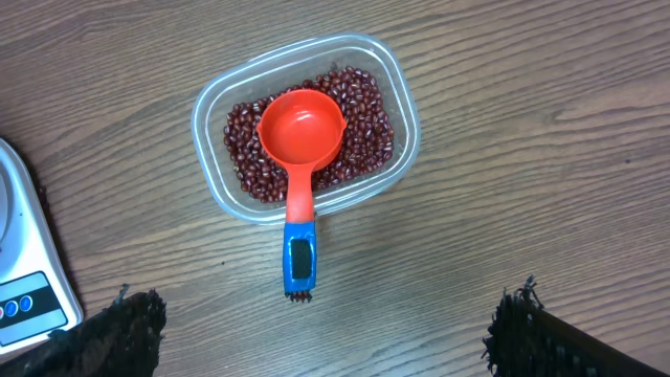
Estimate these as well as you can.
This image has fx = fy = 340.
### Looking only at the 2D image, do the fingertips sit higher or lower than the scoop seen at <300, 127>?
lower

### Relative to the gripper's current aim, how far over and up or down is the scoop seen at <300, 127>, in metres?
left 0.027m, up 0.001m

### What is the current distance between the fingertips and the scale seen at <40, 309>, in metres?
roughly 0.352m

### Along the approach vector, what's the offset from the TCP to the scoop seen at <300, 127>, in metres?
roughly 0.198m

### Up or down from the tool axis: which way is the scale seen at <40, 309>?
down

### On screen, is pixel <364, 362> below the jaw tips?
yes

